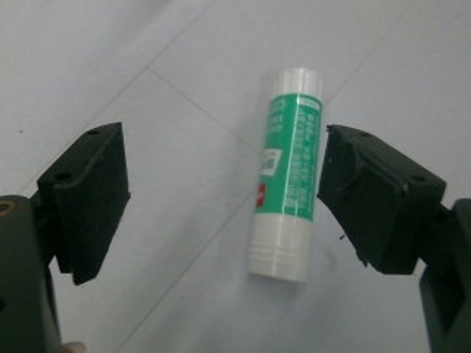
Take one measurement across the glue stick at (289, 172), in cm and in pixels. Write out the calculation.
Real size ≈ 9.5 cm
Edges: (276, 278), (302, 68)
Size in the image = √((302 - 276)² + (278 - 68)²) = 212 px
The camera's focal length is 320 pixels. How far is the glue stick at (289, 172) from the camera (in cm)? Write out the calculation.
Depth = focal length × real size / size in the image = 320 × 9.5 / 212 = 14.3 cm
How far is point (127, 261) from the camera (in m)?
0.15
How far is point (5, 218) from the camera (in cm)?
7.1
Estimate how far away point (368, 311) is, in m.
0.14
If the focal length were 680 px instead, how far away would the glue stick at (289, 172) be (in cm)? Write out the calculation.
Depth = focal length × real size / size in the image = 680 × 9.5 / 212 = 30.5 cm
